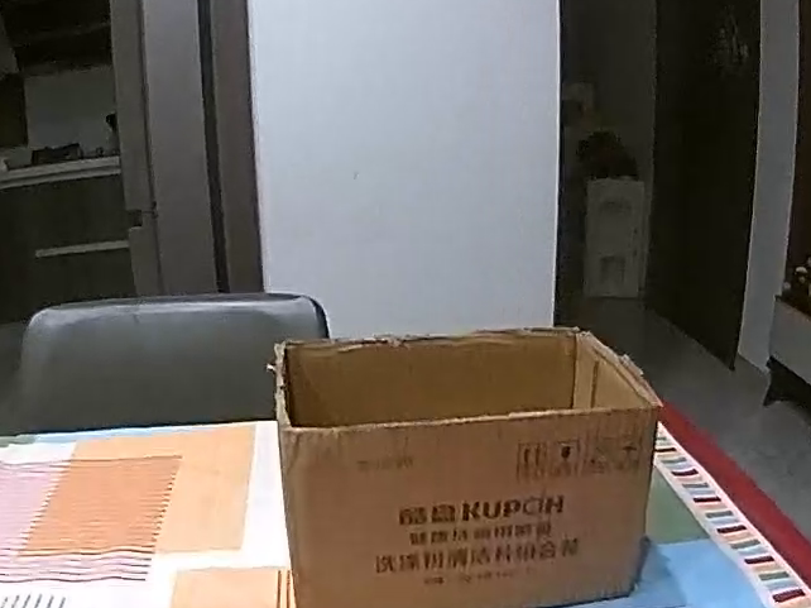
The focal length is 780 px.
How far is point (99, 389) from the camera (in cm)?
84.7
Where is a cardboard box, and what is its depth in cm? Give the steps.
Position in the image: (475, 473)
Opposite edges: (284, 487), (651, 467)
Size in the image = √((651 − 284)² + (487 − 467)²) = 368 px
Physical size ≈ 22.8 cm
Depth = focal length × physical size / size in the image = 780 × 22.8 / 368 = 48.3 cm
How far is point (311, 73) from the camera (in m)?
1.352
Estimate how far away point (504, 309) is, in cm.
157.7
